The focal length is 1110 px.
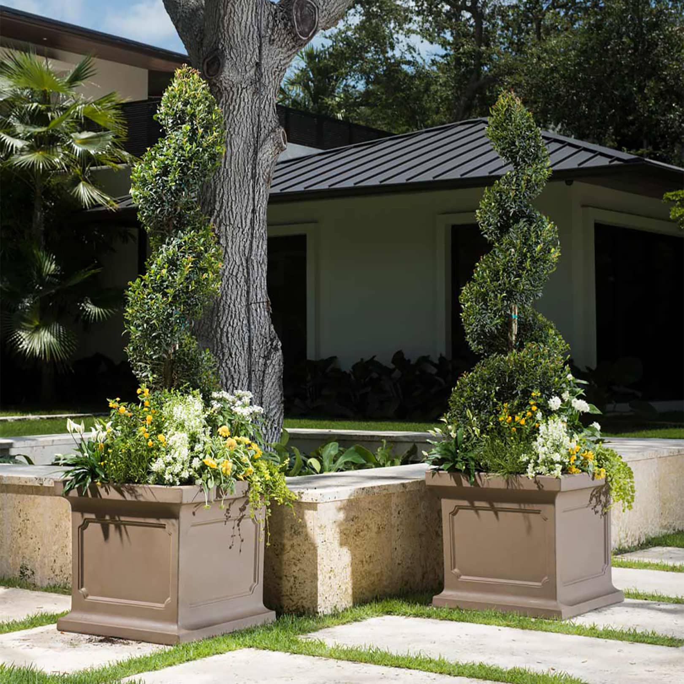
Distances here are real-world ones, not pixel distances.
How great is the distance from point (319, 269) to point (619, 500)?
434 inches

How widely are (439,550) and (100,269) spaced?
11.2 metres

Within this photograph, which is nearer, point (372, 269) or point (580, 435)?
point (580, 435)

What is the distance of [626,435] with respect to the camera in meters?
11.5

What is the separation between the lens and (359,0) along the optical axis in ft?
124

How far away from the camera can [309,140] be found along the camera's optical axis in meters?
22.3

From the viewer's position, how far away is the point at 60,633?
5.27 meters

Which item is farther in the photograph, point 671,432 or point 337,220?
point 337,220

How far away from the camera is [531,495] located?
18.3ft

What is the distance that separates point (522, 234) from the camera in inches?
241

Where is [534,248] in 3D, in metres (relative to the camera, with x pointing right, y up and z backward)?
(1.05, 0.51, -6.10)

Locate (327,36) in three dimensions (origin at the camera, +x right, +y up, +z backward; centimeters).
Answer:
(-49, 1035, -3769)

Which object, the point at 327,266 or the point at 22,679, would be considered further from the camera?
the point at 327,266

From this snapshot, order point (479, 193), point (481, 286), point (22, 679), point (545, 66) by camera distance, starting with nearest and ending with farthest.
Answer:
point (22, 679) → point (481, 286) → point (479, 193) → point (545, 66)

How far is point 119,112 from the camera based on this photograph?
17547mm

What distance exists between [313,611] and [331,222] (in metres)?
11.8

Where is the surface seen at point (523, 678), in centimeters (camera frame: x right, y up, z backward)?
(70, -130, -430)

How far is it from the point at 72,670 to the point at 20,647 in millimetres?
512

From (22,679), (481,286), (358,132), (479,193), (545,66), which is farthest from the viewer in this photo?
(545,66)

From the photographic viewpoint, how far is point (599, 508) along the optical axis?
5.91 meters

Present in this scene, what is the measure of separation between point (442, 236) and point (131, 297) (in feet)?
34.8

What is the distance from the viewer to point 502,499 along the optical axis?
18.6ft

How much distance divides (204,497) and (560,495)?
1784mm
